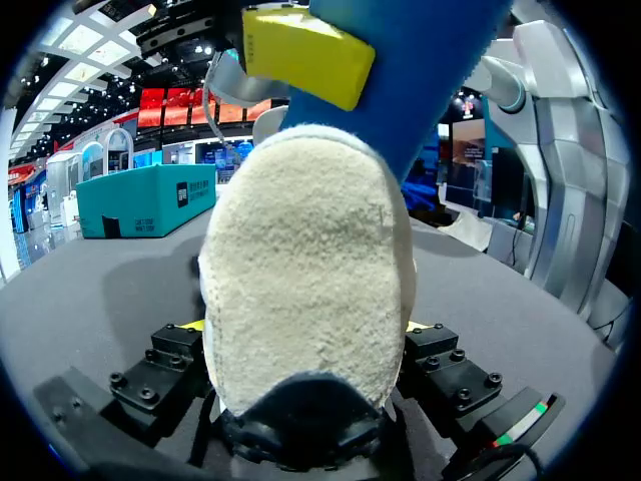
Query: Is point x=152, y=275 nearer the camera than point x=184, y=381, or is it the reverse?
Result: I'd say point x=184, y=381.
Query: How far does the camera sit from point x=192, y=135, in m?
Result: Close to 4.25 m.
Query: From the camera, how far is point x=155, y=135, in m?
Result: 3.89 m.
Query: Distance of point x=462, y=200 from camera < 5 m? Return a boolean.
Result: true
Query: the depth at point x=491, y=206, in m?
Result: About 1.57 m.
